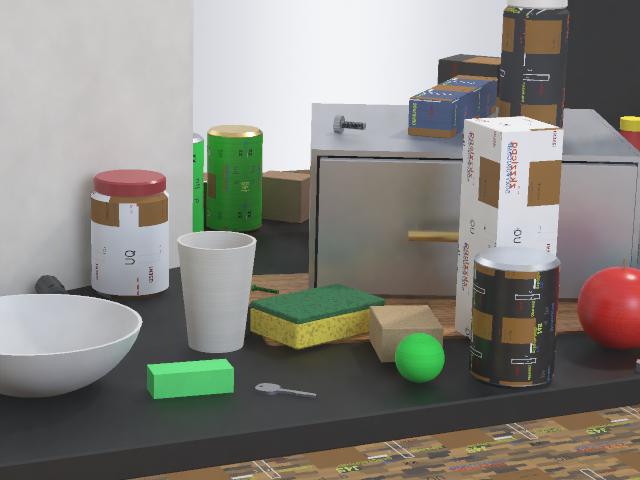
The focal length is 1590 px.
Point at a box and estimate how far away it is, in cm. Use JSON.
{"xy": [451, 106], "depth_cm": 166.0}
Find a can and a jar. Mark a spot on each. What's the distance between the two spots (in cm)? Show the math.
Can: pixel (514, 317), depth ≈ 134.8 cm
Jar: pixel (130, 234), depth ≈ 158.8 cm
Gap across the image ≈ 36.0 cm
Depth gap = 158.8 - 134.8 = 24.0 cm
Distance = √(gap across the image² + depth gap²) = √(36.0² + 24.0²) = 43.3 cm
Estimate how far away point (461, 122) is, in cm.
170.4
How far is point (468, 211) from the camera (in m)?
1.48
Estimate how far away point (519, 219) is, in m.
1.44
